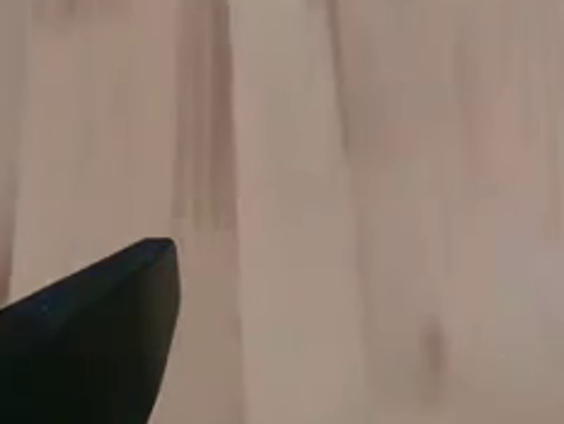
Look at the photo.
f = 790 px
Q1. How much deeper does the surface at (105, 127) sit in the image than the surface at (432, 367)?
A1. 5.4 cm.

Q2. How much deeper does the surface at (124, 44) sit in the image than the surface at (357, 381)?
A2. 5.9 cm.

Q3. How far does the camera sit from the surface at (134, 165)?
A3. 33.6 cm.

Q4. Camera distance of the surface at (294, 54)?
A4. 33.5 cm.

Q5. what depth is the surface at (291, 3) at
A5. 34.2 cm.

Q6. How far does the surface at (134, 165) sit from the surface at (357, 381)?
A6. 12.8 cm.

